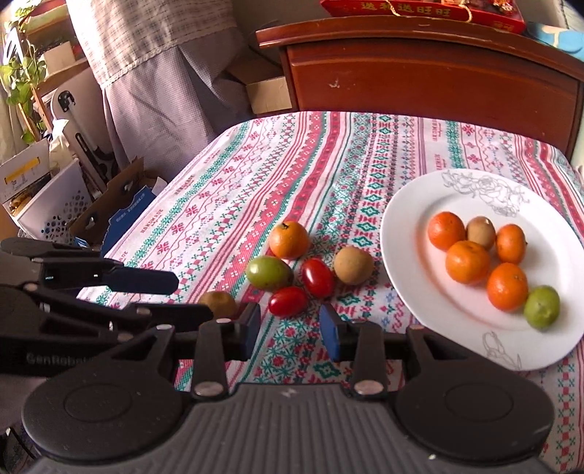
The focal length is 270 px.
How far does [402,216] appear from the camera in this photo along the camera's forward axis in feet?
0.71

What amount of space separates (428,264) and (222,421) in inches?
7.35

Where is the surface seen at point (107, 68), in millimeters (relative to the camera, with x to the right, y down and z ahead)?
(-414, -404, 412)

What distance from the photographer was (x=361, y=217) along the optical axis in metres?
0.24

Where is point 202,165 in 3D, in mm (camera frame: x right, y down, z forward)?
(-132, -121, 384)

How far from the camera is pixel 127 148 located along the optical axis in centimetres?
55.7

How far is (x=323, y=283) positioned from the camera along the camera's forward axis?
190 millimetres

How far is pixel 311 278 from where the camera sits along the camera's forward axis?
0.19 meters

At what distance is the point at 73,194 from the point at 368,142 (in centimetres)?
71.7

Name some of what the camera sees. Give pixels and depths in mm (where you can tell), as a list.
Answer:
- basket (54,208)
- green fruit (268,272): 195 mm
- dark wooden cabinet (431,69): 262 mm
- white plate (419,233): 207 mm

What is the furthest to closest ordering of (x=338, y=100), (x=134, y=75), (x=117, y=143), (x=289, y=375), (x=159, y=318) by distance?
(x=117, y=143), (x=134, y=75), (x=338, y=100), (x=289, y=375), (x=159, y=318)

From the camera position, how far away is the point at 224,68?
1.621ft

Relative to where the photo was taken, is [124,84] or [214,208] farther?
[124,84]

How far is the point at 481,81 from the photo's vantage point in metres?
0.24

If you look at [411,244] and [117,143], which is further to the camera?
[117,143]

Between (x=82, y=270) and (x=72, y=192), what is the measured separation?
0.61 meters

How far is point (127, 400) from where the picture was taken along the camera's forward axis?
0.149ft

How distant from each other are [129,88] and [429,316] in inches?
26.15
